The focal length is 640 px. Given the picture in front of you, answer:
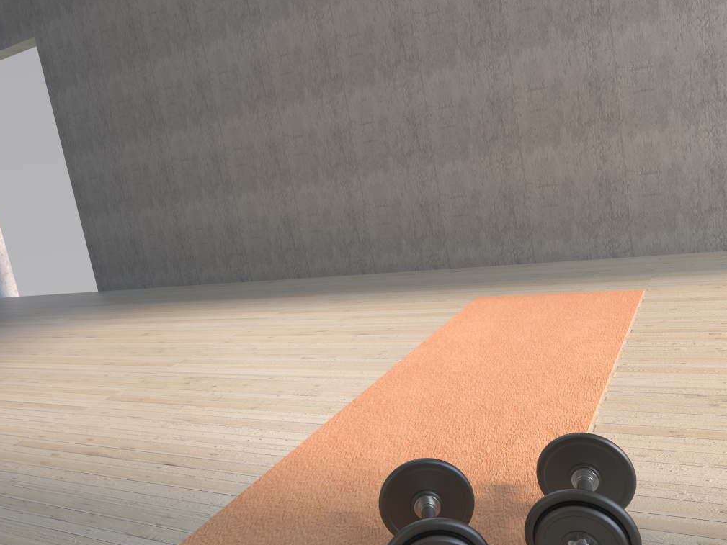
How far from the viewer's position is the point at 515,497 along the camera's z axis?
51.4 inches

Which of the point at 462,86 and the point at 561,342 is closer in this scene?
the point at 561,342

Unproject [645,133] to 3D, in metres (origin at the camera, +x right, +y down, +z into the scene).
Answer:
(1.36, -0.67, 3.09)

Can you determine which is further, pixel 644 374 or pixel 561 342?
pixel 561 342

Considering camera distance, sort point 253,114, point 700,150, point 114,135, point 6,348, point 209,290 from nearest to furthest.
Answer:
1. point 700,150
2. point 6,348
3. point 253,114
4. point 209,290
5. point 114,135

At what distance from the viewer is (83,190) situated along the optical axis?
513 centimetres

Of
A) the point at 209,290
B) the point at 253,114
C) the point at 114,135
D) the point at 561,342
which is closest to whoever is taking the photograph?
the point at 561,342

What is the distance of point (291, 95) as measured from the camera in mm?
3989

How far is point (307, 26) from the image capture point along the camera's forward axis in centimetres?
382

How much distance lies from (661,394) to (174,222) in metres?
3.83

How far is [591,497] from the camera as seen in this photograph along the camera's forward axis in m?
0.98

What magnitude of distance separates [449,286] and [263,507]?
2.03 metres

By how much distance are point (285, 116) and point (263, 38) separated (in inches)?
19.4

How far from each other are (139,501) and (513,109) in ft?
8.70

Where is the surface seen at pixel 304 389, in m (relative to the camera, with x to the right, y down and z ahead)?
(-0.20, 0.40, 2.15)

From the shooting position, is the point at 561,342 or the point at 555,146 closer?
the point at 561,342

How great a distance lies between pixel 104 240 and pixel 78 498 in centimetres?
385

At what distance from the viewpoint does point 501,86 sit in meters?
3.36

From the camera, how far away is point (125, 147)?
4.79m

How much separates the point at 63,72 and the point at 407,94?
2906mm

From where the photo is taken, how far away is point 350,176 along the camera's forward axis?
12.9 feet

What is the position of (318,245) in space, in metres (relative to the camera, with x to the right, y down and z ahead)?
(-0.30, -0.17, 4.17)

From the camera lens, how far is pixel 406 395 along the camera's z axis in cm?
194
